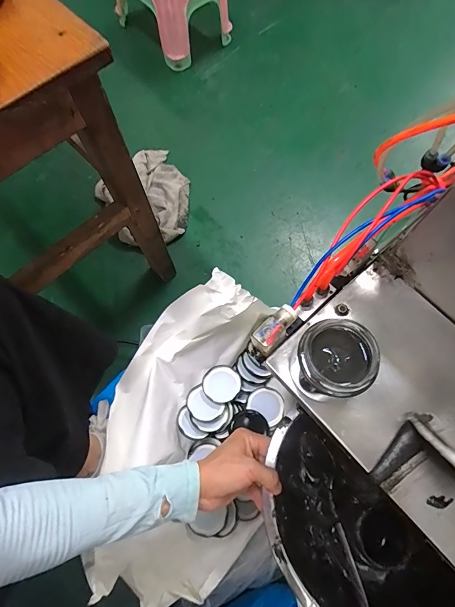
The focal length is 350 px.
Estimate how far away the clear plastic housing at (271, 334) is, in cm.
34.5
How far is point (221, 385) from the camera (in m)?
0.600
